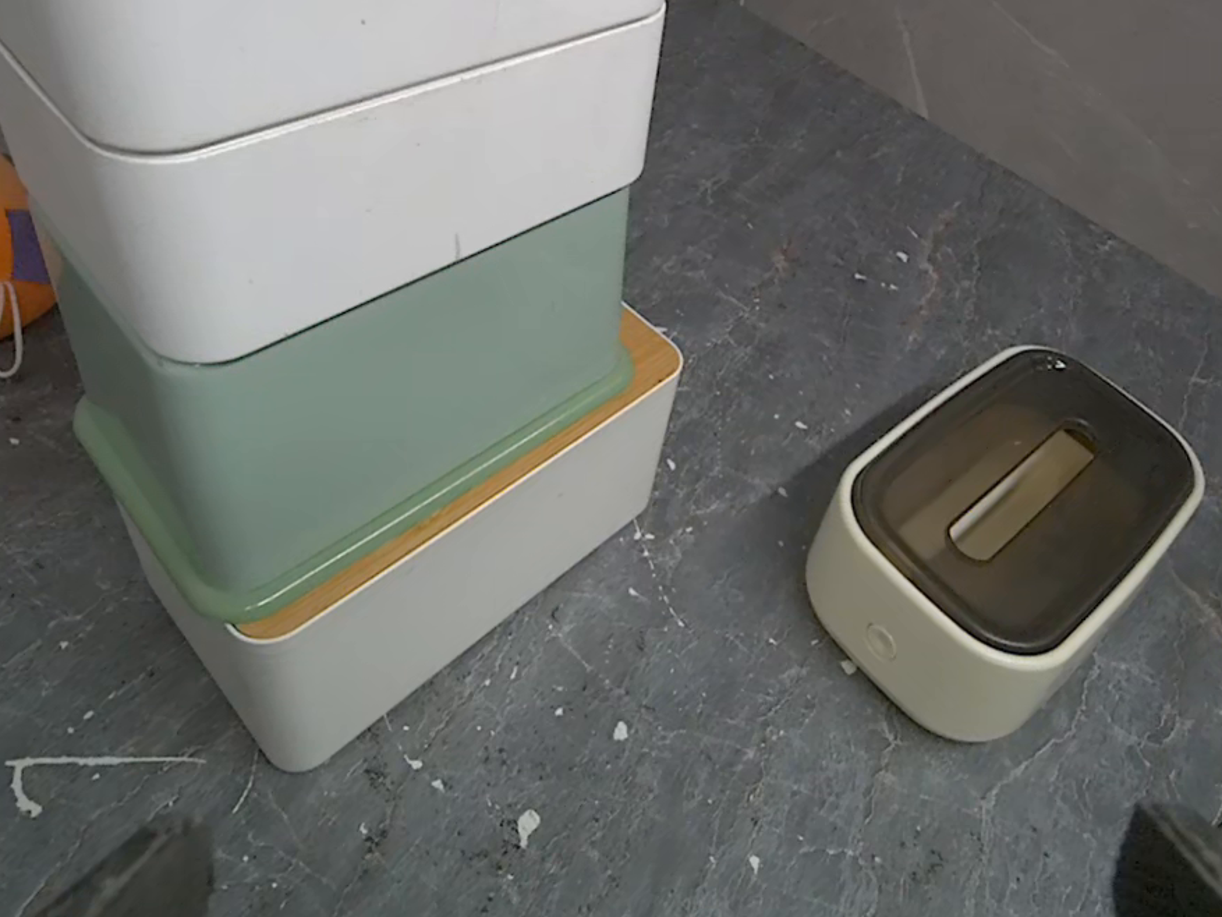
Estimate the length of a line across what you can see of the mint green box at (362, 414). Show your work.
Actual size ~ 20.3 cm
Endpoints: (84, 446), (624, 385)
Apparent size = sqrt((624 - 84)**2 + (446 - 385)**2) = 543 px
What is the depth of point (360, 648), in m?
0.34
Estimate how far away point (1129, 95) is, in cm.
77.6
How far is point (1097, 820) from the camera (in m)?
0.40
